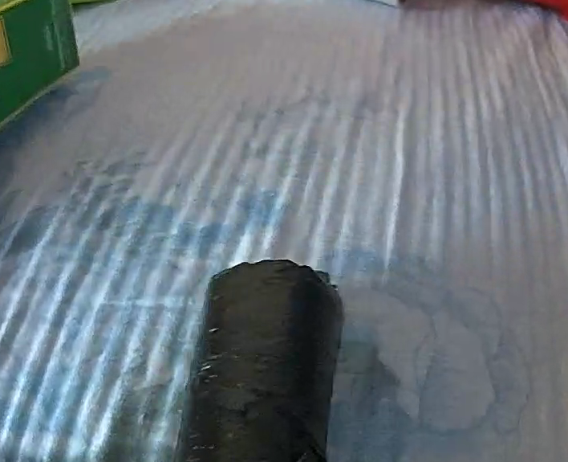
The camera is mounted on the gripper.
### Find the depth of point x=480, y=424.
about 13.3 cm

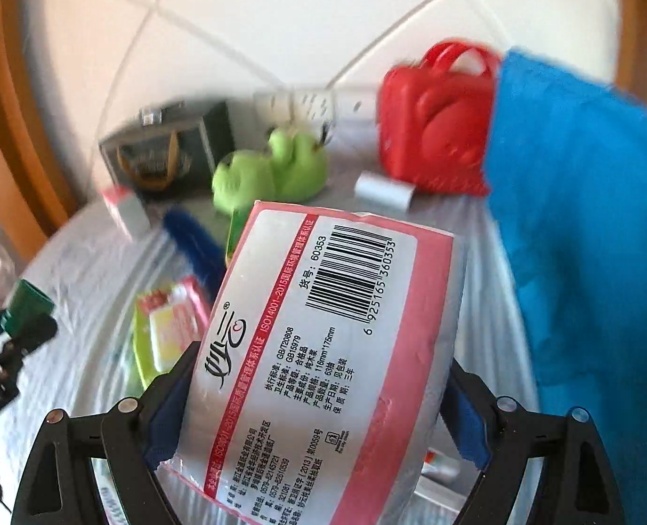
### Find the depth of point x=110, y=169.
about 48.3 cm

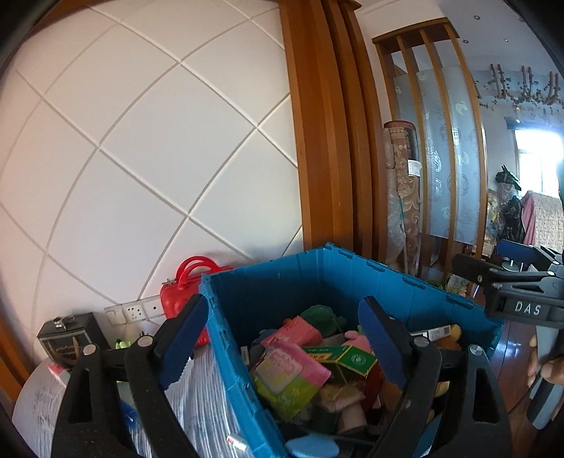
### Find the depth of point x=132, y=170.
about 56.1 cm

